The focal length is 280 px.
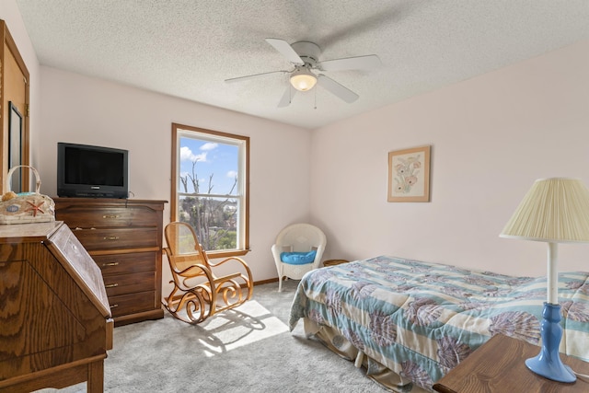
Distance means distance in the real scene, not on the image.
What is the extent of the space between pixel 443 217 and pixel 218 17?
294 centimetres

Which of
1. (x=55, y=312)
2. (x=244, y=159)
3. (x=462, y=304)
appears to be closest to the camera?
(x=55, y=312)

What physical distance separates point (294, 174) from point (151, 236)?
2481 millimetres

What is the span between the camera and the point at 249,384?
1934 mm

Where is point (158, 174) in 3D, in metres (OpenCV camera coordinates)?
(-1.68, -0.27, 3.48)

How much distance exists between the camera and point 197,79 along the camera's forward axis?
303cm

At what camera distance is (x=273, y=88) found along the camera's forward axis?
3.25 m

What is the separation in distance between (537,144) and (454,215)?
977 mm

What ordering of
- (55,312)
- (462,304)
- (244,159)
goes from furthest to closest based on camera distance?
(244,159) → (462,304) → (55,312)

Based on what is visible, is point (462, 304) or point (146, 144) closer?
point (462, 304)

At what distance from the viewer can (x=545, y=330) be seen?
95 centimetres

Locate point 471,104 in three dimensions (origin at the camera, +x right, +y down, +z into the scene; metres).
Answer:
(1.87, -0.97, 2.96)

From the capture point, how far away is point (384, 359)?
6.16 ft

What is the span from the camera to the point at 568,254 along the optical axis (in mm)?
2357

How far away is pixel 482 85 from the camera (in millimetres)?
2879

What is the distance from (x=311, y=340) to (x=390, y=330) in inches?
37.4

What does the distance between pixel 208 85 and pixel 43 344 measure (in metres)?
2.87

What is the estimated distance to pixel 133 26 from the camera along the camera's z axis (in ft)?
7.06

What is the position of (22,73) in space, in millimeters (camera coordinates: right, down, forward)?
(-2019, -915, 2088)

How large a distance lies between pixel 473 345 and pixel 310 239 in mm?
3153

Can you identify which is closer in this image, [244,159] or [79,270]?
[79,270]

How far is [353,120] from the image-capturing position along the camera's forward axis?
423cm
